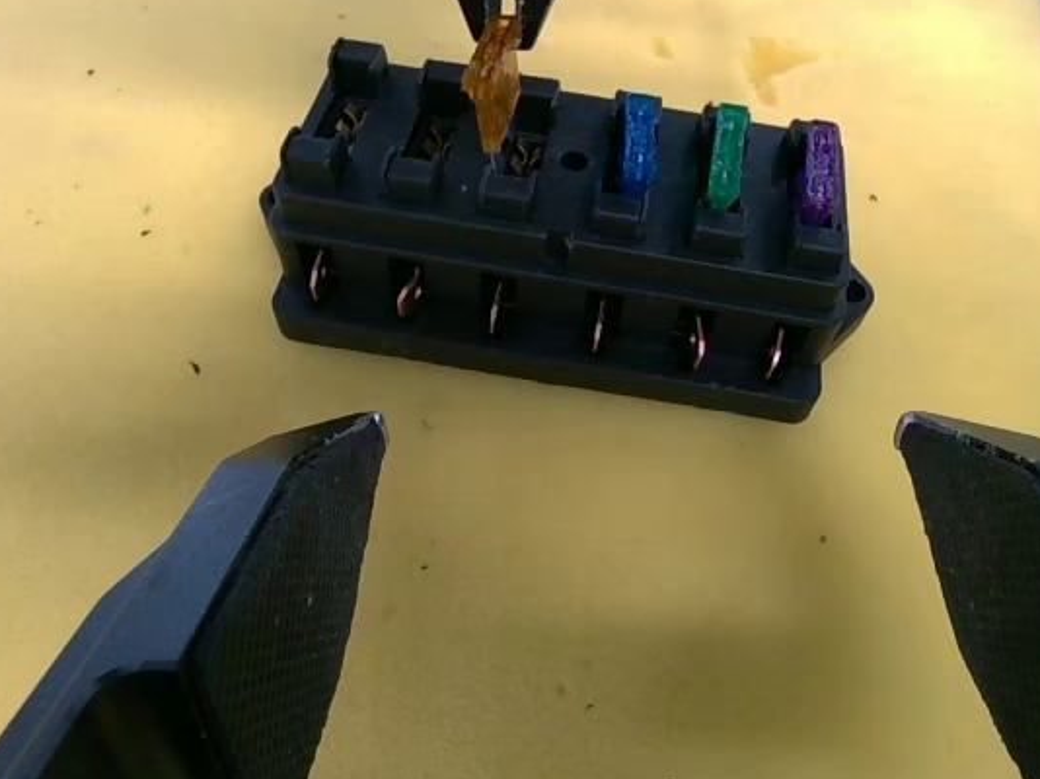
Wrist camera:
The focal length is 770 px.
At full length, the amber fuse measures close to 2 cm.
